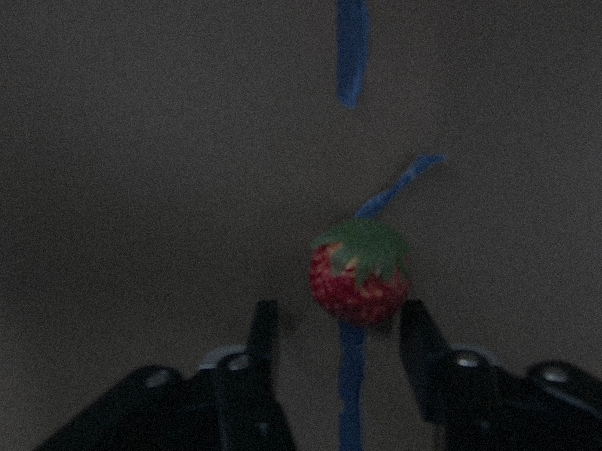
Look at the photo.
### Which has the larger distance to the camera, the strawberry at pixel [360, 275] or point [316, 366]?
The farther one is point [316, 366].

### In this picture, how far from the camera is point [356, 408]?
That's 7 inches.

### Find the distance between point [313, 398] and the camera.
It's 7 inches away.

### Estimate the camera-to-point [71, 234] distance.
Around 6 inches.

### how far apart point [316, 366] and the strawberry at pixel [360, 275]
~2 inches

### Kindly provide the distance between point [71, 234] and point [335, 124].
Close to 4 inches.

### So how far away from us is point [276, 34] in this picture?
Its depth is about 5 inches.

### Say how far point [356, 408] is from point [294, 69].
Just about 5 inches.

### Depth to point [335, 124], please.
It's 5 inches away.

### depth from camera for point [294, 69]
Its depth is about 5 inches.

